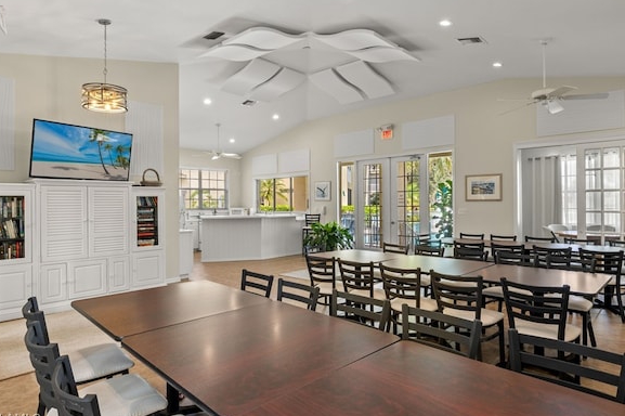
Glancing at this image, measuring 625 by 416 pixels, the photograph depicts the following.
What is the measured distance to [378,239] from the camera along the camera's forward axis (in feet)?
30.8

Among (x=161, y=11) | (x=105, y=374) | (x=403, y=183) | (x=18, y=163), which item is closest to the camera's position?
(x=105, y=374)

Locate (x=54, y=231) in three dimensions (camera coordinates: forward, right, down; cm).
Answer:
(494, -332, 30)

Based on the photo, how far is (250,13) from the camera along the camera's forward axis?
4.56 metres

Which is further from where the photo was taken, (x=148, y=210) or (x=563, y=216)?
(x=563, y=216)

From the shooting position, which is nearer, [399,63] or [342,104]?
[399,63]

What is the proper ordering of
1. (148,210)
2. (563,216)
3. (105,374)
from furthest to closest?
(563,216), (148,210), (105,374)

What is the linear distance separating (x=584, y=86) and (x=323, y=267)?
540 cm

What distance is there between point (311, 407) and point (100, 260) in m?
4.99

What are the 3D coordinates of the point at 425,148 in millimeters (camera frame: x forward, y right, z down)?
(8233, 2433, -1277)

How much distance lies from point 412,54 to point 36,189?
557 cm

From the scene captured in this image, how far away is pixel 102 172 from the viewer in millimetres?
5477

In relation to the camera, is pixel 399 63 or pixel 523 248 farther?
pixel 399 63

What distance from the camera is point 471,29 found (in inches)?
187

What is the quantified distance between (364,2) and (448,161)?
5480mm

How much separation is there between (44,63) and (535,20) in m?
6.20

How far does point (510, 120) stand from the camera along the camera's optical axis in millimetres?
6972

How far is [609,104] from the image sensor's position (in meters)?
5.96

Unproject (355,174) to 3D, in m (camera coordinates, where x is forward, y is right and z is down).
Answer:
(9.57, 1.09, -0.83)

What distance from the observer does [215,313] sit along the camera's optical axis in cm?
242

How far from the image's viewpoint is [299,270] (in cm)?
776

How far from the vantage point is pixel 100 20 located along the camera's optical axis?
4257 mm

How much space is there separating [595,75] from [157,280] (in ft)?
24.9
